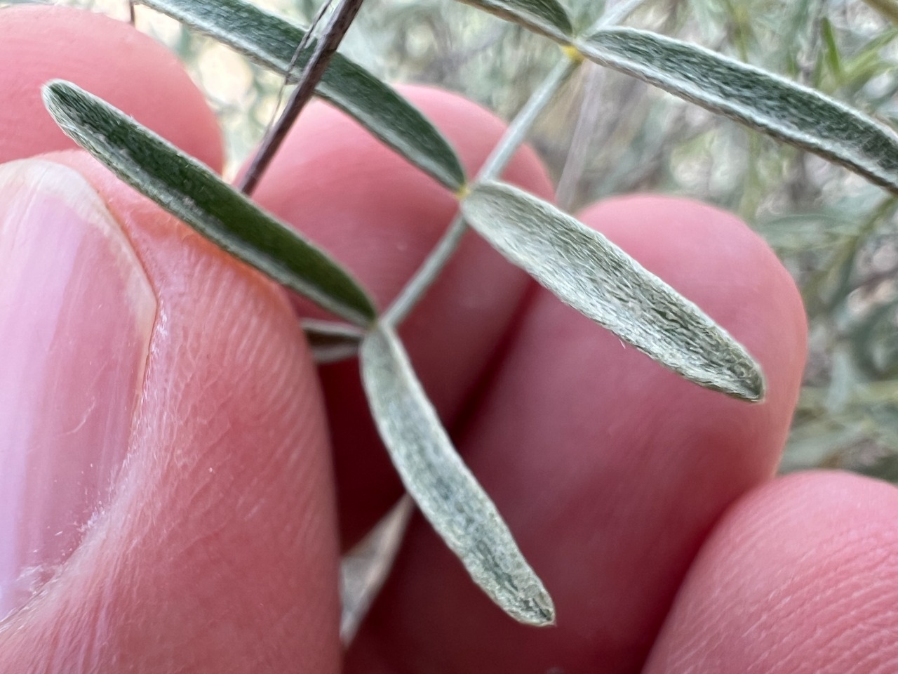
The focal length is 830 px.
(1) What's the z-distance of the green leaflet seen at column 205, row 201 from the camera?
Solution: 4 cm
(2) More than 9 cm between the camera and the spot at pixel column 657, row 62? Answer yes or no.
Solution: No
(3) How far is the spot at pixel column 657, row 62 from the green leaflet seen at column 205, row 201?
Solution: 2 cm
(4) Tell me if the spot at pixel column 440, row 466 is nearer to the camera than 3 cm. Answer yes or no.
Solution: No
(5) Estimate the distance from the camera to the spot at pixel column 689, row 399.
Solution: 5 cm
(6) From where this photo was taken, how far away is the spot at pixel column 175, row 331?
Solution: 4 cm
